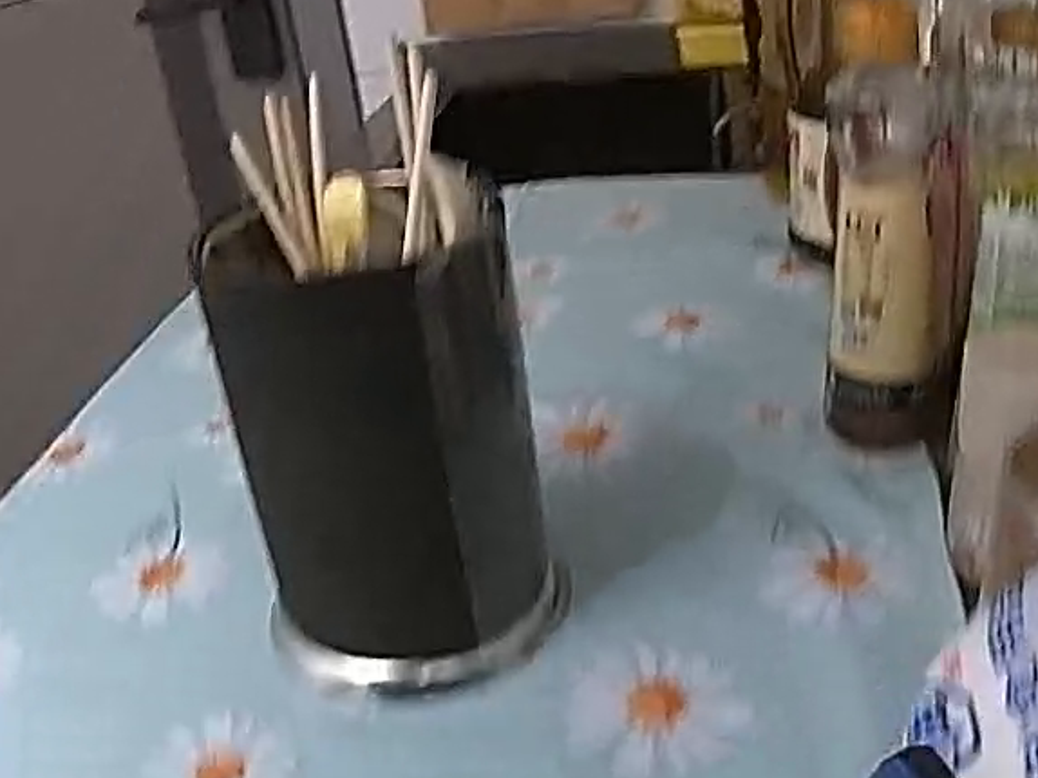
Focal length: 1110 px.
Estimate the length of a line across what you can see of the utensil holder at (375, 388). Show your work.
Physical span ≈ 9.9 cm
Opposite edges: (245, 466), (530, 416)
Span in pixels = √((530 - 245)² + (466 - 416)²) = 289 px
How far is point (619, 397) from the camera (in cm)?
56.0
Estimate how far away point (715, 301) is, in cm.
63.7
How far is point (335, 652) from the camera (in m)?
0.410
